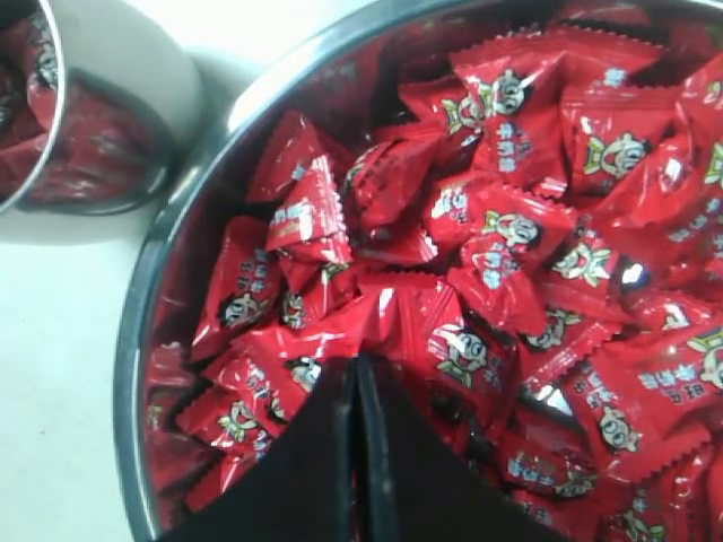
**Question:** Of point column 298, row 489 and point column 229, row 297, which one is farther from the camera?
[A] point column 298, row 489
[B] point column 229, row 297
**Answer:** [B]

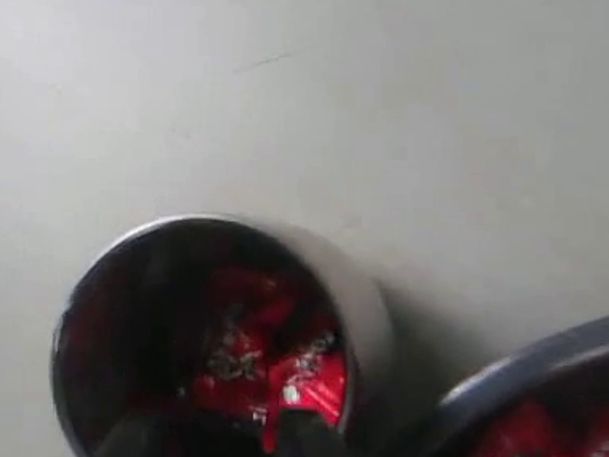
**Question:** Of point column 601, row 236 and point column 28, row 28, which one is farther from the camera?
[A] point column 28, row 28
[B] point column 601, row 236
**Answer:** [A]

